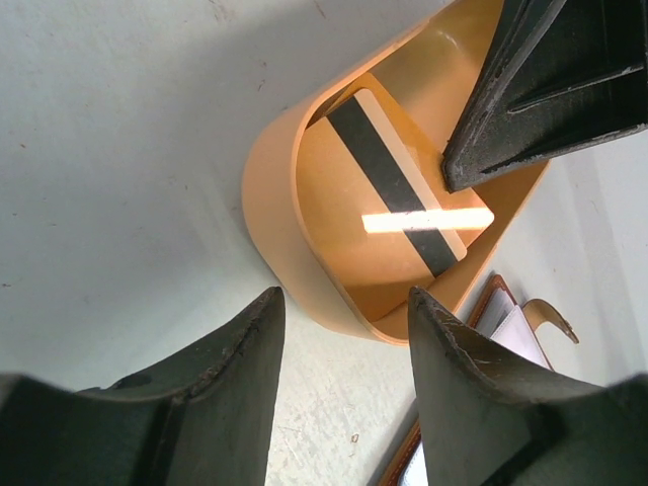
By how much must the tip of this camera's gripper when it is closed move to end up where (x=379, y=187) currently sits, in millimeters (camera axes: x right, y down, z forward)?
(14, -40, 21)

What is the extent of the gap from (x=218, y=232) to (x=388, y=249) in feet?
0.220

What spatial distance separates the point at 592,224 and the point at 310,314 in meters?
0.316

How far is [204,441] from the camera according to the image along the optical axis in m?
0.068

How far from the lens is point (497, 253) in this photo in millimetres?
276

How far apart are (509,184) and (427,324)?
164 mm

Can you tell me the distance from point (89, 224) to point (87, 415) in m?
0.110

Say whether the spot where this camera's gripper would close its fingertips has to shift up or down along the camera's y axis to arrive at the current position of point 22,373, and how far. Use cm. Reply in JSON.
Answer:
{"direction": "down", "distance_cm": 1.9}

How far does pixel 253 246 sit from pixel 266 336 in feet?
0.206

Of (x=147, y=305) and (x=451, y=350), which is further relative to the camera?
(x=147, y=305)

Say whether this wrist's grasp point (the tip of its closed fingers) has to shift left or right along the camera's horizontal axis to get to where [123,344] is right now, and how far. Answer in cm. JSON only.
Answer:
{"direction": "left", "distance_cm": 7.2}

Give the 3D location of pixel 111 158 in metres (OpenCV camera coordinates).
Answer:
(-0.068, -0.027, 0.145)

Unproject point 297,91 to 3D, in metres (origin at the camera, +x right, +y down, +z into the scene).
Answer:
(-0.011, -0.066, 0.190)

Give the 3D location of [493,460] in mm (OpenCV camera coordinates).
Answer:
(24, 31, 60)

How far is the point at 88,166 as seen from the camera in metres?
0.140

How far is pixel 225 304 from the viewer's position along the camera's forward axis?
164 mm

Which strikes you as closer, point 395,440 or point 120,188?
point 120,188

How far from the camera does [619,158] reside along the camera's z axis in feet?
1.375

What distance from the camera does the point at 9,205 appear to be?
128 mm

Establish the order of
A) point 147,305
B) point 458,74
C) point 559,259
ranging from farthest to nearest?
point 559,259, point 458,74, point 147,305

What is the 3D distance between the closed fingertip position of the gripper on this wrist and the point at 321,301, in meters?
0.011

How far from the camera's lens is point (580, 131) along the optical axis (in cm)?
17.1

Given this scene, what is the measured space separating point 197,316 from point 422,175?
0.101 meters

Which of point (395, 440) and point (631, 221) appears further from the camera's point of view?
point (631, 221)

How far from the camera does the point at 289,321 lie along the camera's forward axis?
0.180m

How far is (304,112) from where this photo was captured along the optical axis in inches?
5.49

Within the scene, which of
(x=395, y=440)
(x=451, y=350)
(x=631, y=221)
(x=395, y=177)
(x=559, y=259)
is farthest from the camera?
(x=631, y=221)
